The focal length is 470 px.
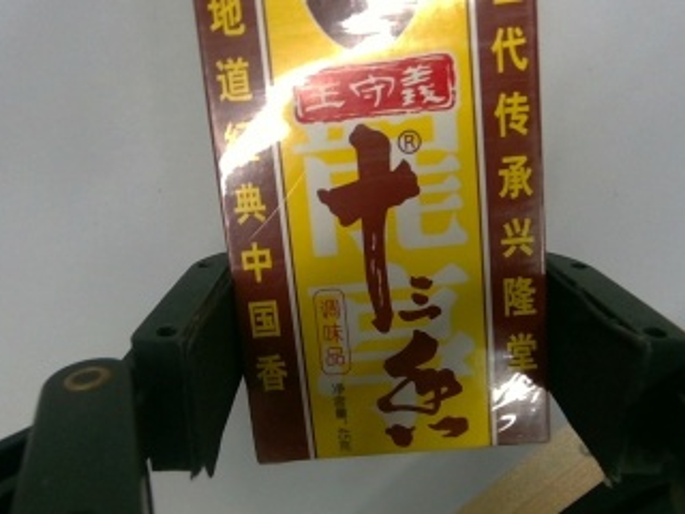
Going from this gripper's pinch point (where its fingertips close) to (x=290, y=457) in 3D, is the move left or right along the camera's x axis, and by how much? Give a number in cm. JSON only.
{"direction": "left", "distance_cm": 1.8}

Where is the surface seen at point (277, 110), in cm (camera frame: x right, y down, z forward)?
(-1.2, -2.6, 8.2)

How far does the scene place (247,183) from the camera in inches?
3.20

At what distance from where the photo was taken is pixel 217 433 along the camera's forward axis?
0.073m

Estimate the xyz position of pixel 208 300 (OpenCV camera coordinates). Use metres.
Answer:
(-0.021, 0.007, 0.073)

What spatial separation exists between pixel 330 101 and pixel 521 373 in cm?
5.8

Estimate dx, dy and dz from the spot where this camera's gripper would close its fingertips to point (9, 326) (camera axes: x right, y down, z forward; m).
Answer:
(-0.093, 0.010, 0.002)

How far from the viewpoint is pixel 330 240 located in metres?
0.086

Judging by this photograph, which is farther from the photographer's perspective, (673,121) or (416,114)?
(673,121)

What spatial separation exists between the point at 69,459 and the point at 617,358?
7.1 centimetres

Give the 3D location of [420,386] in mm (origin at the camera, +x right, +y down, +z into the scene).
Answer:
(15, 25, 91)

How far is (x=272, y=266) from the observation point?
80 millimetres

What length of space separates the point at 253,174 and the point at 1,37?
7.4 centimetres

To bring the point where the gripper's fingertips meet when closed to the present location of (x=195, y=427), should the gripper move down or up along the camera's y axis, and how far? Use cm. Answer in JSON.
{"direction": "down", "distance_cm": 1.7}

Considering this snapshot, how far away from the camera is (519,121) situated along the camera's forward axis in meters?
0.082

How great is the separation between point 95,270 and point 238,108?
60mm

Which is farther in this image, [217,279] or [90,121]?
[90,121]

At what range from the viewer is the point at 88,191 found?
10.9cm

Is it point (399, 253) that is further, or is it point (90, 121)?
point (90, 121)

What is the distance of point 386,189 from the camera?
0.276ft

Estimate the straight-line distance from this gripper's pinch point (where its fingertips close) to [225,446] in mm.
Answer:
58

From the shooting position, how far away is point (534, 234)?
85 mm

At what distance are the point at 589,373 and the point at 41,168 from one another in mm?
122

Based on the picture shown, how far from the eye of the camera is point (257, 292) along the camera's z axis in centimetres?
7.8
